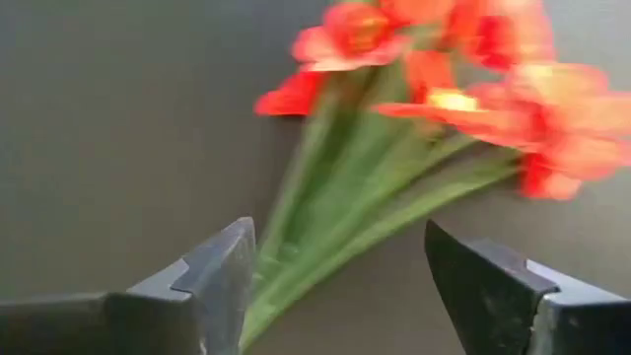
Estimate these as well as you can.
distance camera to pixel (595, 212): 12.8 centimeters
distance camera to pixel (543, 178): 11.8 centimeters
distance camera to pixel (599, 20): 13.2 centimeters
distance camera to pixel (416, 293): 13.4 centimeters
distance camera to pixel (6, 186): 15.5 centimeters
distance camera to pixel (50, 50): 15.7 centimeters
